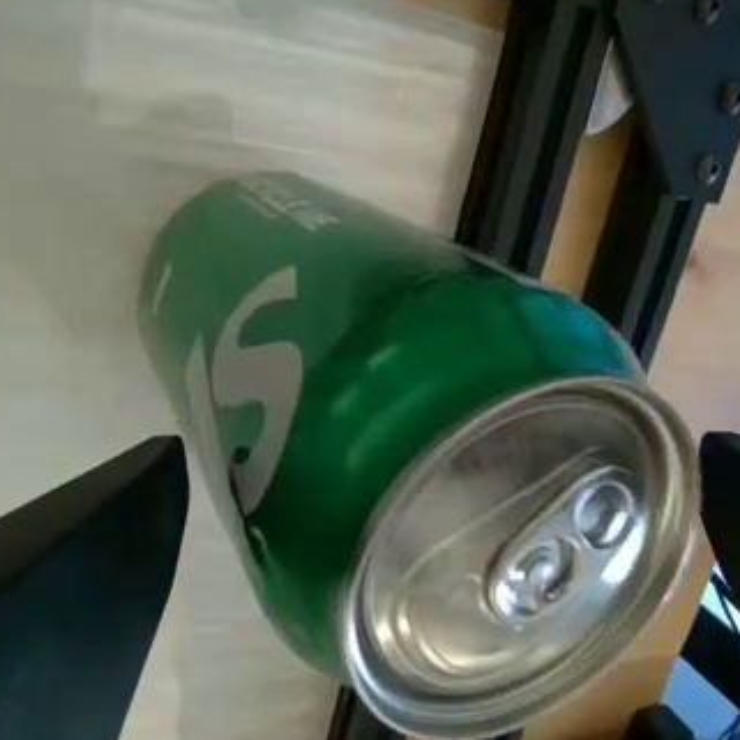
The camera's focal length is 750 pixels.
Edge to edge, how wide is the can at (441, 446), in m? approximately 0.06 metres
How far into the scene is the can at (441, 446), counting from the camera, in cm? approximately 9 centimetres
